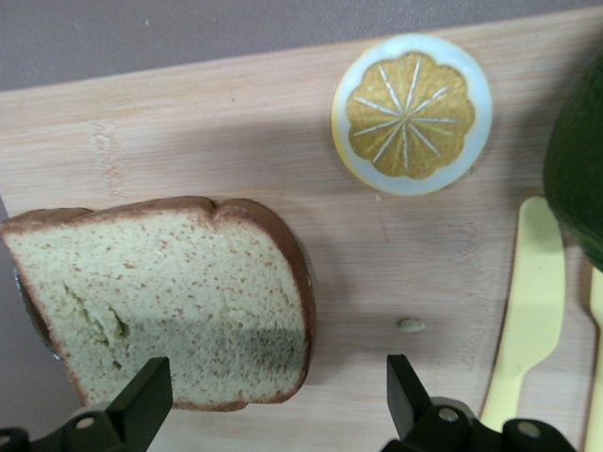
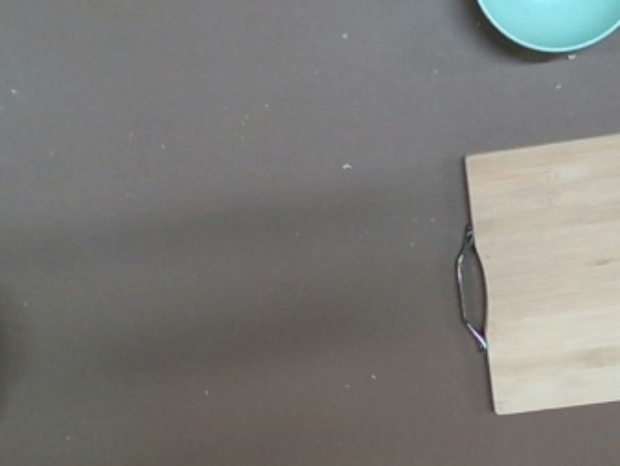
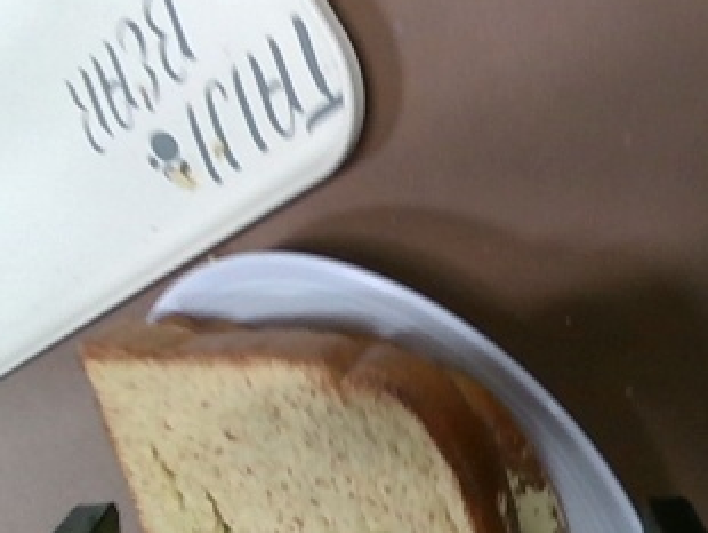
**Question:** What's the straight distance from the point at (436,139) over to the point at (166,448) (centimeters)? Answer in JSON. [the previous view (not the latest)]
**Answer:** {"answer_cm": 38.2}

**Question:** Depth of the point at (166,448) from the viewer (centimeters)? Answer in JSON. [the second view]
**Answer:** {"answer_cm": 68.5}

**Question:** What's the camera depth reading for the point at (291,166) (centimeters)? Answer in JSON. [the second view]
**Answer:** {"answer_cm": 61.6}

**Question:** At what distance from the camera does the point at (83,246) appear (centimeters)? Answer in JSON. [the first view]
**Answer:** {"answer_cm": 17.0}

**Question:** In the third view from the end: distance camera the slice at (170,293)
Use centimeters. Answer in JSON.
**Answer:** {"answer_cm": 17.1}

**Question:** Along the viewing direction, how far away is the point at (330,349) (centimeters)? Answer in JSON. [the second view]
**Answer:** {"answer_cm": 64.4}

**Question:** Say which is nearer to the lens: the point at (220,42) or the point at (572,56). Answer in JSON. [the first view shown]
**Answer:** {"answer": "point at (572,56)"}

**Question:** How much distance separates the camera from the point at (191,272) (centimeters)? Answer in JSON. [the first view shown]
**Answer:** {"answer_cm": 16.5}

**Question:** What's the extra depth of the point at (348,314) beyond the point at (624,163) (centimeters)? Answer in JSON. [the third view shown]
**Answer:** {"answer_cm": 4.2}

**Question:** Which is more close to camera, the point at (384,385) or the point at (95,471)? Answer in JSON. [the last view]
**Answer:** {"answer": "point at (384,385)"}

